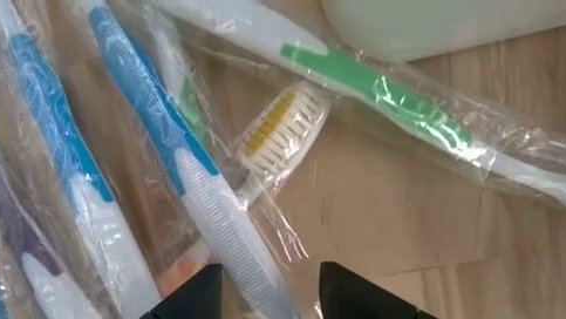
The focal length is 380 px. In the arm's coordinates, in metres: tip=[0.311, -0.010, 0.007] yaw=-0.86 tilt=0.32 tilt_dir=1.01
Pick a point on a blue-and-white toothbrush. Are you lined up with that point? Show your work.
Blue-and-white toothbrush: pixel (209, 211)
Going straight down, the gripper lands at: (277, 272)
Offset right in the picture ≈ -0.020 m
Offset up in the picture ≈ 0.018 m
Picture right, in the arm's axes = (cos(yaw), sin(yaw)) = (cos(-0.86), sin(-0.86)) = (0.652, -0.758)
Picture up, in the arm's axes = (-sin(yaw), cos(yaw)) = (0.758, 0.652)
Move = offset right × picture right + offset up × picture up = -0.020 × (0.652, -0.758) + 0.018 × (0.758, 0.652) = (0.001, 0.027) m
Target = tip + move = (0.311, -0.010) + (0.001, 0.027) = (0.312, 0.017) m
Distance to move = √(0.001² + 0.027²) = 0.027 m
Lined up (within 0.02 m)? 0.027 ≥ 0.02, so no
